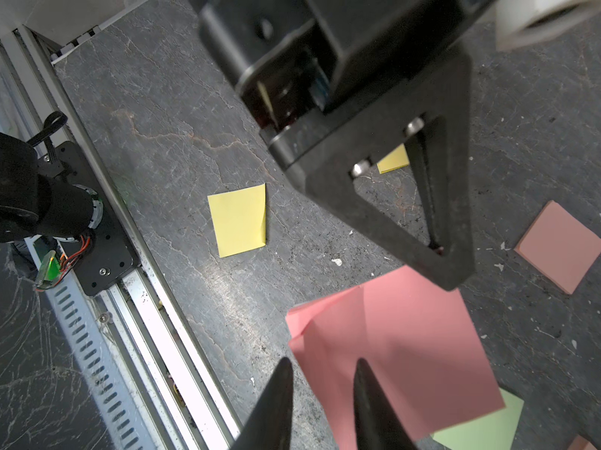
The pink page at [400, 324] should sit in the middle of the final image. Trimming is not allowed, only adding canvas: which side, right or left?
right
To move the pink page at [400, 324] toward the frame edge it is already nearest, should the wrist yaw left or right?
left
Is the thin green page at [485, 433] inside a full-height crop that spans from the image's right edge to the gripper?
yes
